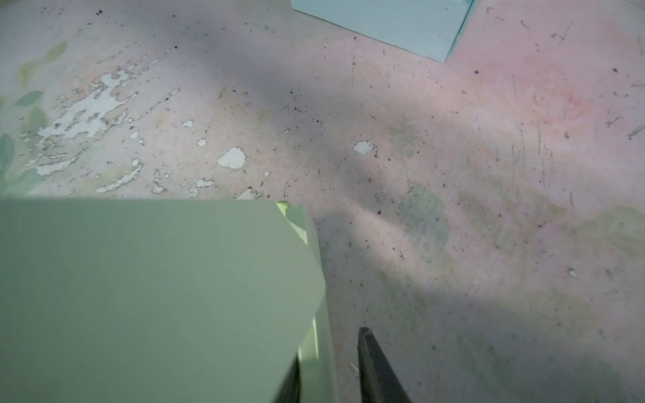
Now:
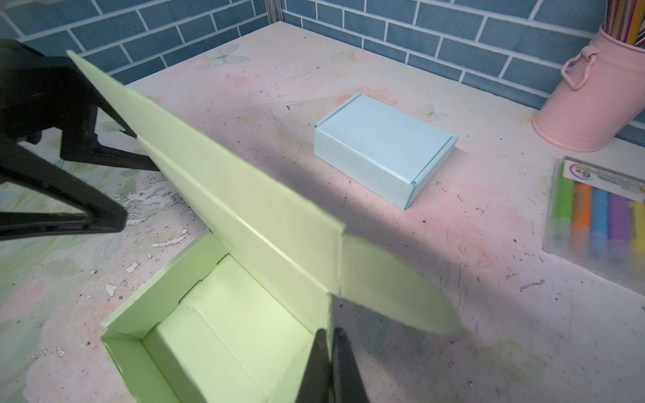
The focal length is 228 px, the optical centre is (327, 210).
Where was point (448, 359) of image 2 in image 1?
[537, 248]
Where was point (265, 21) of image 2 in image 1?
out of view
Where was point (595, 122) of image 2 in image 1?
out of view
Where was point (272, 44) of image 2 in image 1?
out of view
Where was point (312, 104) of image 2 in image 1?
out of view
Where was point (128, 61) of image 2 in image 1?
out of view
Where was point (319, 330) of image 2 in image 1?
moved
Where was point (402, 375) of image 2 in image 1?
[478, 280]
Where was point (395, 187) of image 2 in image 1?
[437, 18]
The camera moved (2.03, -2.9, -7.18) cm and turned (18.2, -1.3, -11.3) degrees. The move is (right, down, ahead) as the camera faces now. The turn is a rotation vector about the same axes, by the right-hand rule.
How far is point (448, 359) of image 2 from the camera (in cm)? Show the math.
Match in image 1: (537, 248)
Lens distortion: small, but non-square pixels can throw off triangulation
Depth ≈ 19.2 cm
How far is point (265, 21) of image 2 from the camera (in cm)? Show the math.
Match in image 1: out of view, so can't triangulate
Depth ≈ 69.5 cm
